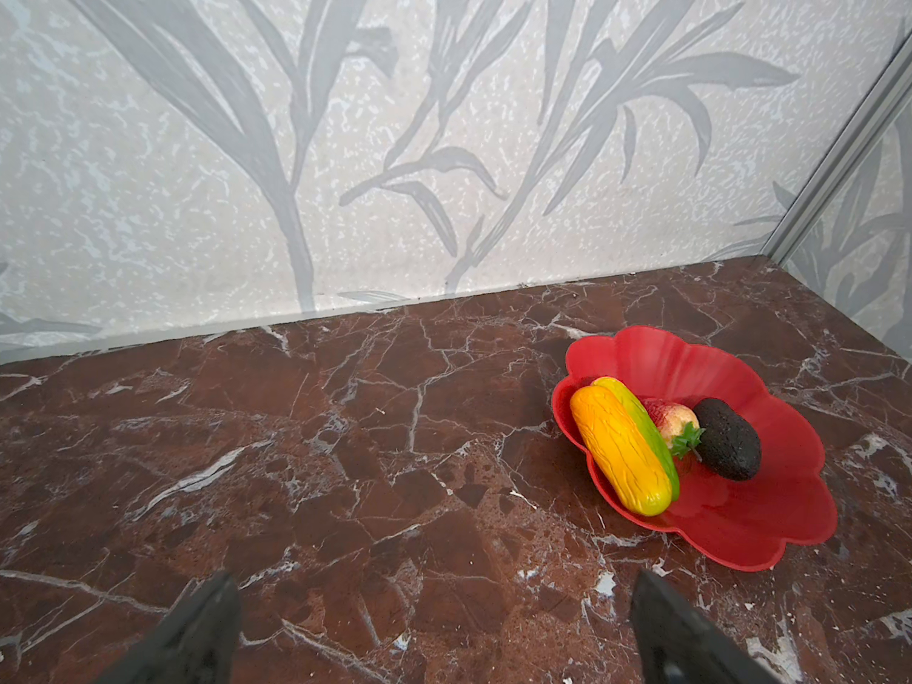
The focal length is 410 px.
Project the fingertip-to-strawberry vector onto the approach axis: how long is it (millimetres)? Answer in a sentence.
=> The forward distance from the fingertips along the gripper's pointing direction to the strawberry is 270 mm.
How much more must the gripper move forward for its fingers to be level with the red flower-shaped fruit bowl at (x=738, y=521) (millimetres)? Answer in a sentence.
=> The axial distance from the jaws to the red flower-shaped fruit bowl is 205 mm.
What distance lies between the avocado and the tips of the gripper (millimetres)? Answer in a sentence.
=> Right now, the avocado is 401 mm from the gripper tips.
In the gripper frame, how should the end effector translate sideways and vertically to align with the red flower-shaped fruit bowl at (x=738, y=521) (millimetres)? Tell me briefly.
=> You'd move 278 mm right and 199 mm down.
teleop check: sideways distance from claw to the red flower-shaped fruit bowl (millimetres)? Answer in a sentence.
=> Centering the tool tip on the red flower-shaped fruit bowl calls for a sideways translation of 278 mm right.
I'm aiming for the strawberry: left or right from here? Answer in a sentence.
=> Relative to the gripper, the strawberry is on the right.
